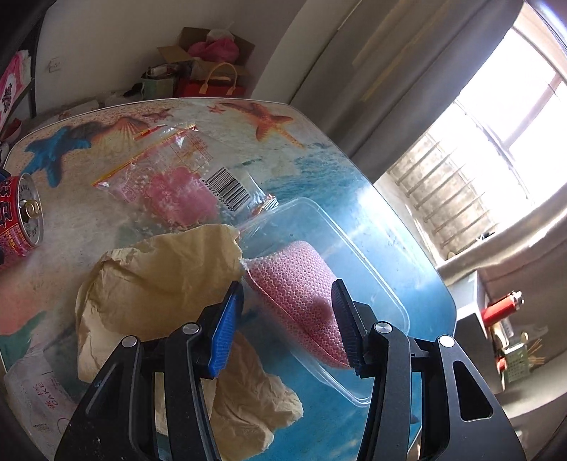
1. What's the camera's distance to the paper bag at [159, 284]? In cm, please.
12.2 cm
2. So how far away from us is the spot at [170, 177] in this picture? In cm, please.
18.1 cm
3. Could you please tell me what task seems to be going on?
Picking up items from a cluttered table
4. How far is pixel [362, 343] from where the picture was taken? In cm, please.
6.9 cm
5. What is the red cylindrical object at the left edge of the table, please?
It is a drink can.
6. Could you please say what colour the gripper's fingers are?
Black
